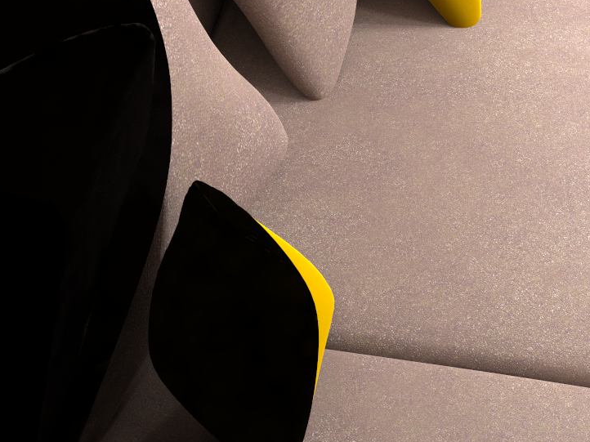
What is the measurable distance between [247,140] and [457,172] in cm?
37

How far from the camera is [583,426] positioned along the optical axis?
3.11 feet

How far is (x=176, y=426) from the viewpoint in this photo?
3.07 feet

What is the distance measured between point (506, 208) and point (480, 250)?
0.10 meters

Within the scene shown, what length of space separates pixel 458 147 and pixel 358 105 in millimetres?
198

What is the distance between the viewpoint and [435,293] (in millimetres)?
1070

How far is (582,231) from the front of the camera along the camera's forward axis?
44.7 inches

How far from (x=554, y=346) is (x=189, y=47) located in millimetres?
655

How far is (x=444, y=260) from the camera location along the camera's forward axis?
3.61ft

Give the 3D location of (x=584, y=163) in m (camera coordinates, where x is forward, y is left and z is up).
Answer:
(1.22, -0.50, 0.10)

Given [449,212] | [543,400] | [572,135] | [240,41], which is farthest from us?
[240,41]

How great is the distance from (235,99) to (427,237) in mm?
365

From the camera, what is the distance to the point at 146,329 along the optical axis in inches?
36.6

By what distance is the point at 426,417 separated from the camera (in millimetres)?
945

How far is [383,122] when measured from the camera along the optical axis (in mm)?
1266

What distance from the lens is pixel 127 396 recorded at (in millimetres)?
966

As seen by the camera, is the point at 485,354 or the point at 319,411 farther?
the point at 485,354

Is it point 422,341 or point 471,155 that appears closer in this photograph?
point 422,341

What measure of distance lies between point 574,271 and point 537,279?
0.06 m

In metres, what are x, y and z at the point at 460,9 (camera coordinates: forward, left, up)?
(1.41, -0.33, 0.42)

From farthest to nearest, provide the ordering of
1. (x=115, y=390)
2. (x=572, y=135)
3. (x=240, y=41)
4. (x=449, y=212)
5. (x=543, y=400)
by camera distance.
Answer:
(x=240, y=41), (x=572, y=135), (x=449, y=212), (x=543, y=400), (x=115, y=390)

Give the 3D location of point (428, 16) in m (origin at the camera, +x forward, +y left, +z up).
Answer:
(1.46, -0.27, 0.42)
